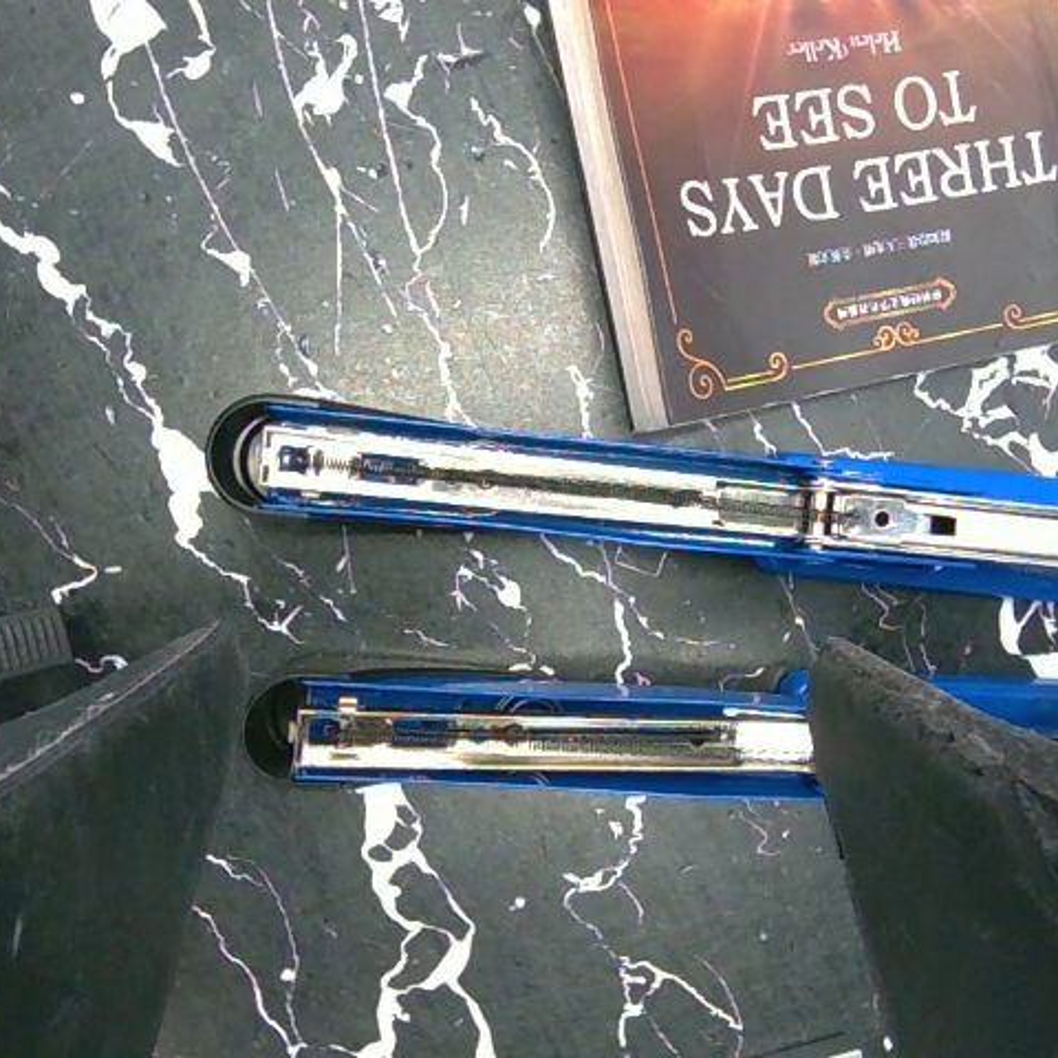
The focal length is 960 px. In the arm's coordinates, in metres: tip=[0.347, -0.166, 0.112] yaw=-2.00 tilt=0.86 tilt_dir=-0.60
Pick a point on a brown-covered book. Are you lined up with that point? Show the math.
Brown-covered book: pixel (834, 144)
Going straight down, the gripper lands at: (451, 595)
Gap right in the picture ≈ 0.096 m
Gap up in the picture ≈ 0.115 m
Picture right, in the arm's axes = (cos(yaw), sin(yaw)) = (cos(-2.00), sin(-2.00)) = (-0.416, -0.909)
Picture up, in the arm's axes = (-sin(yaw), cos(yaw)) = (0.909, -0.416)
Move = gap right * picture right + gap up * picture up = 0.096 * (-0.416, -0.909) + 0.115 * (0.909, -0.416) = (0.065, -0.135) m
Target = tip + move = (0.347, -0.166) + (0.065, -0.135) = (0.412, -0.301) m
Distance to move = sqrt(0.065^2 + (-0.135)^2) = 0.150 m
Lined up (within 0.02 m)? 0.150 >= 0.02, so no
